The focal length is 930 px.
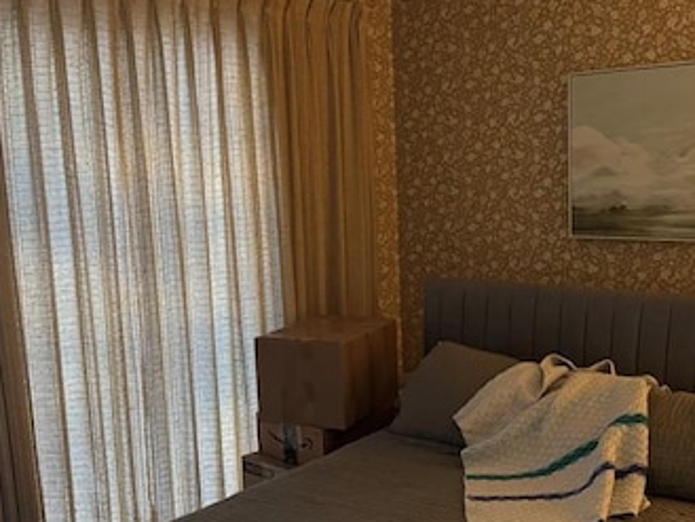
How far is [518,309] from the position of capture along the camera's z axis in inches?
140

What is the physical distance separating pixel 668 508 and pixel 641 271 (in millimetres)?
1149

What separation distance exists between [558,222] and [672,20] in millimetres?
863

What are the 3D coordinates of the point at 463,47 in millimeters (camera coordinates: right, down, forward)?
(484, -881, 3864)

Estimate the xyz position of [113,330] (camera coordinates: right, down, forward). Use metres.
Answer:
(-0.79, 0.24, 3.22)

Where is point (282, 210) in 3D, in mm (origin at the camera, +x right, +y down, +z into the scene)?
(-253, -197, 3693)

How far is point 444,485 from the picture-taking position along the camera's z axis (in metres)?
2.80

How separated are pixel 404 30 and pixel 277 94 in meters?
0.76

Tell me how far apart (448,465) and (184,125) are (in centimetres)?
154

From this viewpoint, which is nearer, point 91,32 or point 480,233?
point 91,32

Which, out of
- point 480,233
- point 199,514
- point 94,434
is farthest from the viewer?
point 480,233

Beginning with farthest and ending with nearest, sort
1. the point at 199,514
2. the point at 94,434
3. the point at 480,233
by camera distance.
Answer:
the point at 480,233 → the point at 94,434 → the point at 199,514

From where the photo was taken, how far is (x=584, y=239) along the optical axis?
11.8ft

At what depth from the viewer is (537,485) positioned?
2.66 m

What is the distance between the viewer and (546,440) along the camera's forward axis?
2797 mm

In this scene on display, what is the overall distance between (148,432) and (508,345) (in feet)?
4.53

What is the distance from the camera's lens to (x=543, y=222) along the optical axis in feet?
12.1

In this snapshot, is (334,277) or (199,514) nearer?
(199,514)

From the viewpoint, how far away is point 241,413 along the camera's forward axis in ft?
12.0

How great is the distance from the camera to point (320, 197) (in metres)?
3.82

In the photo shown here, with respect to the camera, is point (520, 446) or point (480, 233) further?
point (480, 233)

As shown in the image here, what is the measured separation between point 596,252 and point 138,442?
186cm

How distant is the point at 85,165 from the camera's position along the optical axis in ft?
10.4
